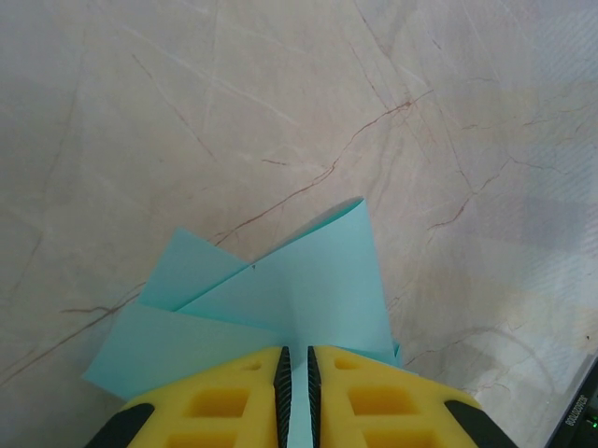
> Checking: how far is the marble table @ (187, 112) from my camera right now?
69 millimeters
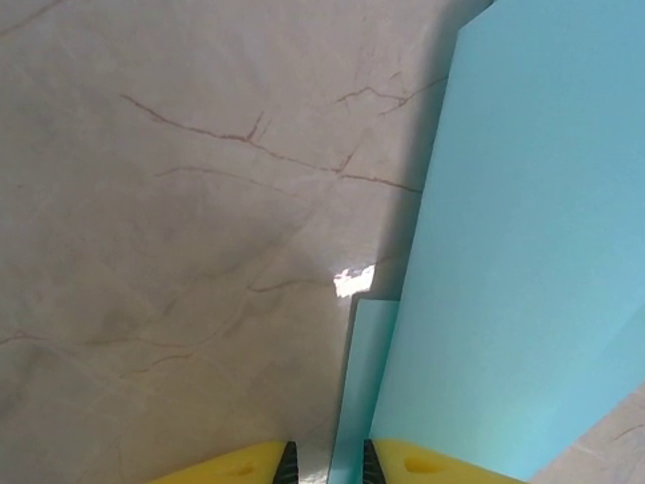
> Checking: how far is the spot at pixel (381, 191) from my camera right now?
82 millimeters
